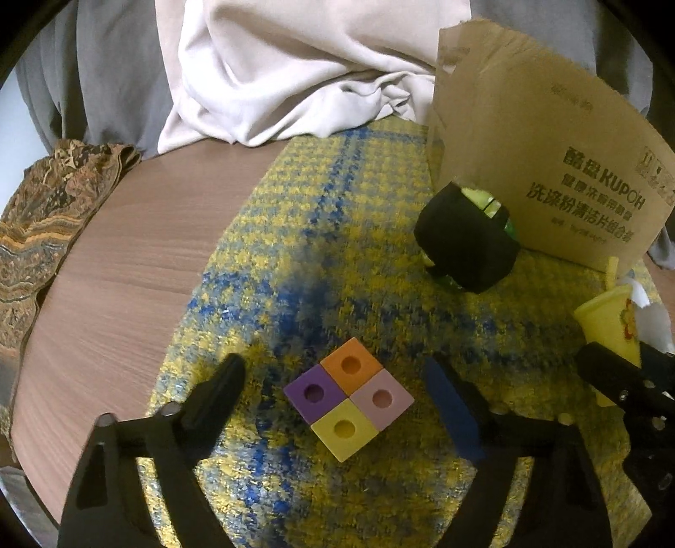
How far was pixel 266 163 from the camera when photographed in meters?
0.26

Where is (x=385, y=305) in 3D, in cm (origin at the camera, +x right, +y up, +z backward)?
(2.9, -1.1, -14.6)

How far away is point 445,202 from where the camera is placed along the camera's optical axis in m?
0.12

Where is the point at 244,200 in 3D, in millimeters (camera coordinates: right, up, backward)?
(-82, 78, -219)

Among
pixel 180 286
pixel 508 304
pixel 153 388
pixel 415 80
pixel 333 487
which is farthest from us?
pixel 415 80

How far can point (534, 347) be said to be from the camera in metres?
0.12

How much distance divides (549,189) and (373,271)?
0.14 m

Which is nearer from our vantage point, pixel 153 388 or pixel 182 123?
pixel 153 388

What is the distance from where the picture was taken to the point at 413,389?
4.62 inches

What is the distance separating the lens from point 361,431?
0.09 meters

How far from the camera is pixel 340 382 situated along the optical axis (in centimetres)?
10.3

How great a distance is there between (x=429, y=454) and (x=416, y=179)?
224 millimetres

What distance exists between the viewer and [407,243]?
0.17 meters

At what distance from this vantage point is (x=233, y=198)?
0.737 feet

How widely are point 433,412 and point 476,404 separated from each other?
0.144ft

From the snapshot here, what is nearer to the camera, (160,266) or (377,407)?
(377,407)

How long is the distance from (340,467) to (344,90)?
0.40 meters

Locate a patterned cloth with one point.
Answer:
(47, 228)
